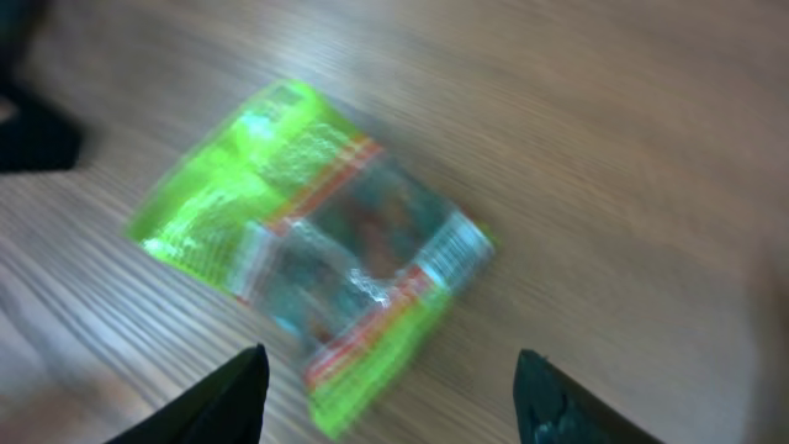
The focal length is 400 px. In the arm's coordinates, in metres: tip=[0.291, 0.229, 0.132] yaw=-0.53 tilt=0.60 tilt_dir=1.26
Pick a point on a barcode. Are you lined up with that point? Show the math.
Barcode: at (456, 252)
Spot straight below the gripper: (425, 322)
Gap right in the picture: about 0.017 m
Gap up in the picture: about 0.037 m
Picture right, in the arm's axes = (cos(yaw), sin(yaw)) = (cos(-0.53), sin(-0.53)) = (0.863, -0.506)
Picture up, in the arm's axes = (-sin(yaw), cos(yaw)) = (0.506, 0.863)
Move = gap right * picture right + gap up * picture up = 0.017 * (0.863, -0.506) + 0.037 * (0.506, 0.863) = (0.033, 0.023) m
Goal = tip + move = (0.291, 0.229) + (0.033, 0.023) = (0.324, 0.252) m
Distance to move = sqrt(0.033^2 + 0.023^2) = 0.040 m
Lined up (within 0.02 m)? 0.040 >= 0.02, so no
